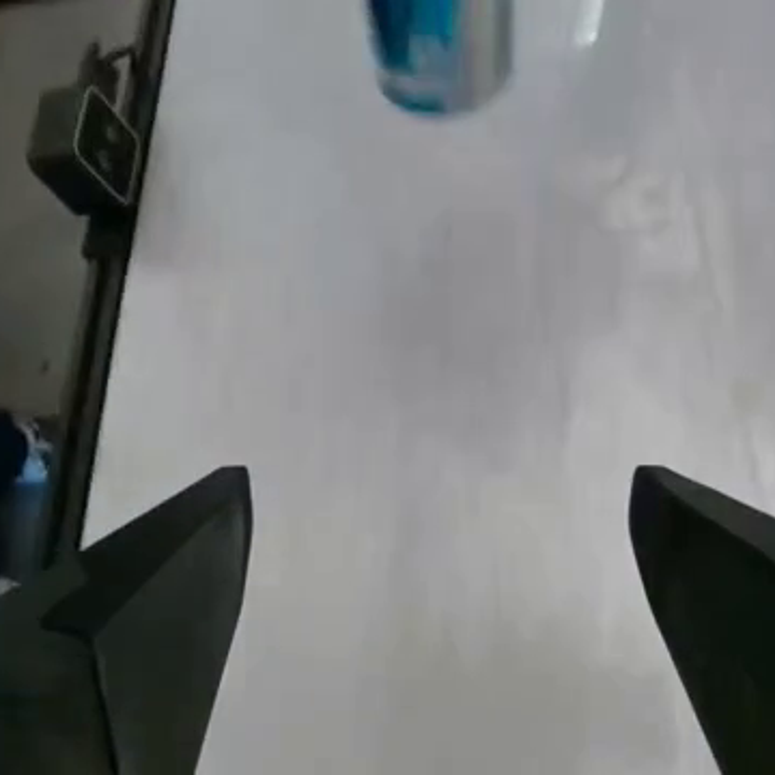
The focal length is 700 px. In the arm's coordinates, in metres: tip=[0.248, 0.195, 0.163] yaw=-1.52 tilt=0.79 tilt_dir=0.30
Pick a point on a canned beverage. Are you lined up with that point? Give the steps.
Canned beverage: at (442, 39)
Spot straight below the gripper: (518, 609)
Offset right in the image ≈ -0.006 m
Offset up in the image ≈ 0.182 m
Image right, in the arm's axes = (cos(yaw), sin(yaw)) = (cos(-1.52), sin(-1.52)) = (0.051, -0.999)
Image up, in the arm's axes = (-sin(yaw), cos(yaw)) = (0.999, 0.051)
Move = offset right · image right + offset up · image up = -0.006 · (0.051, -0.999) + 0.182 · (0.999, 0.051) = (0.182, 0.015) m
New position = tip + move = (0.248, 0.195) + (0.182, 0.015) = (0.430, 0.210) m
Length of the move = √(0.182² + 0.015²) = 0.183 m
Lined up (within 0.02 m)? 0.183 ≥ 0.02, so no
